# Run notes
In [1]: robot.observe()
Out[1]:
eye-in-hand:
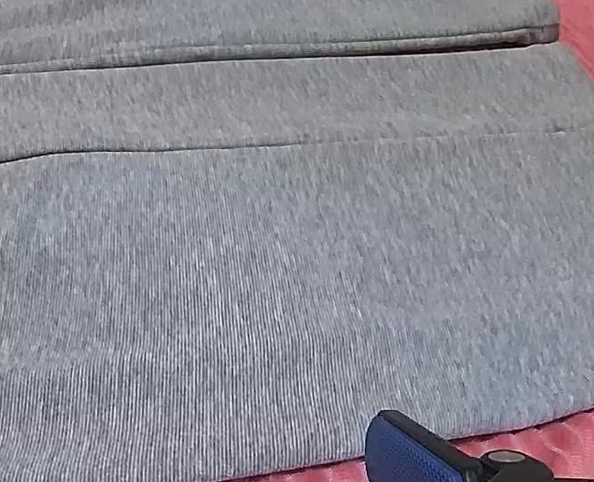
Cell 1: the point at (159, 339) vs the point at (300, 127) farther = point at (300, 127)
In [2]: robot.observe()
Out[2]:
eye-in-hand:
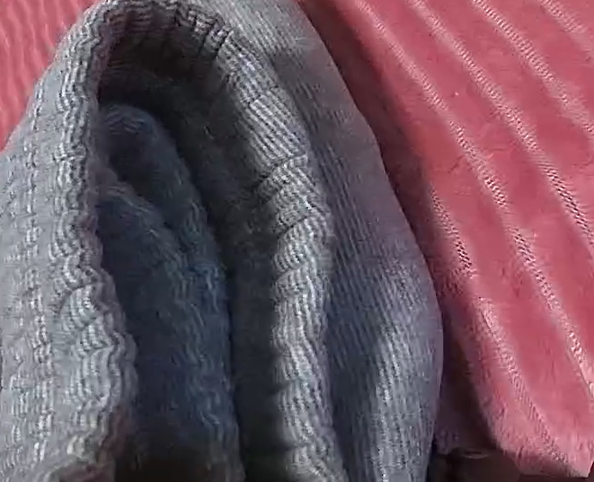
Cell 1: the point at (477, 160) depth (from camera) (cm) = 31.3
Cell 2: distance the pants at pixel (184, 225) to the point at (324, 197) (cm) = 2.4
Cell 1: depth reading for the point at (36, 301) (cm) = 21.7
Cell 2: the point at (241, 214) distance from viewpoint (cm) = 11.4
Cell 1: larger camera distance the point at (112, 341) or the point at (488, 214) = point at (488, 214)
